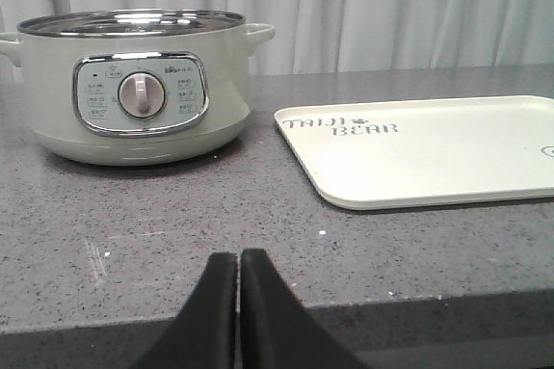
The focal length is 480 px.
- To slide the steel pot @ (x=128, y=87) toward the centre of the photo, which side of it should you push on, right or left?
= left
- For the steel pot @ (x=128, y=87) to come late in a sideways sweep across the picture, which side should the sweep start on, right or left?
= right
